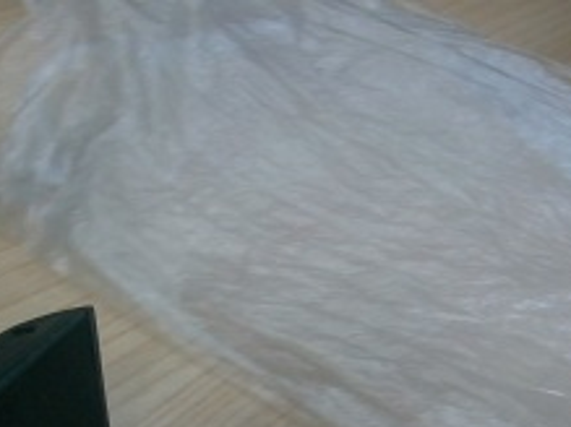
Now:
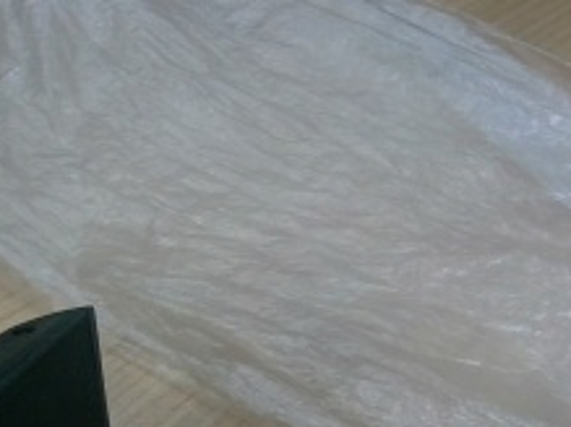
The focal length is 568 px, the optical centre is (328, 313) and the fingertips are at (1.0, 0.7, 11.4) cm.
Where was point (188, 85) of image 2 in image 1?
[280, 126]
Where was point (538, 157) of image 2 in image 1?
out of view
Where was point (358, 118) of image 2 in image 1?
[439, 156]
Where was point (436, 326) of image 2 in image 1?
[518, 357]
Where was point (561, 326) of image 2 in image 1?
out of view
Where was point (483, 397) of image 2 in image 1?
[566, 426]
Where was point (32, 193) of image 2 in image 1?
[141, 224]
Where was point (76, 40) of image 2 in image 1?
[181, 86]
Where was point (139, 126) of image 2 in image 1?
[235, 163]
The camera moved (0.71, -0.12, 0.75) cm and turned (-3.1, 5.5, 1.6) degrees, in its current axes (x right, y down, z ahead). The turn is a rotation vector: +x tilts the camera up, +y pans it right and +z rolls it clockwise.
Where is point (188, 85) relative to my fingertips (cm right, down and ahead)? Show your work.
Match in image 1: (280, 126)
Lens distortion: small
Without the rotation = (280, 126) rotated by (3.1, -5.5, -1.6) degrees = (217, 91)
Disparity in x = 217 - 188 = 29 px
Pixels from centre = 217 - 328 = -111 px
Depth = (focal length · move right - pixels from centre · move ahead) / disparity = (568 · 0.71 - (-111) · 0.75) / 29 = (403.28 - (-83.25)) / 29 = 486.53 / 29 = 16.8 cm
Right of the camera = (x - centre x) · depth / focal length = (188 - 328) · 16.8 / 568 = -4.1 cm
Down from the camera = (y - centre y) · depth / focal length = (85 - 313) · 16.8 / 568 = -6.7 cm
Offset = (right, down, depth) - fingertips = (-4.1, -6.7, 16.8) - (1.0, 0.7, 11.4) = (-5.1, -7.4, 5.4) cm
Is that point where the fingertips would close? no
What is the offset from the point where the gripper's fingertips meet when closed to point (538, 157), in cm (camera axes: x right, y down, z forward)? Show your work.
Match in image 1: out of view, so can't triangulate
Estimated depth ≈ 16.7 cm
Right of the camera = (x - centre x) · depth / focal length = (538 - 328) · 16.7 / 568 = 6.2 cm
Down from the camera = (y - centre y) · depth / focal length = (157 - 313) · 16.7 / 568 = -4.6 cm
Offset = (right, down, depth) - fingertips = (6.2, -4.6, 16.7) - (1.0, 0.7, 11.4) = (5.2, -5.3, 5.3) cm
Is that point where the fingertips would close? no
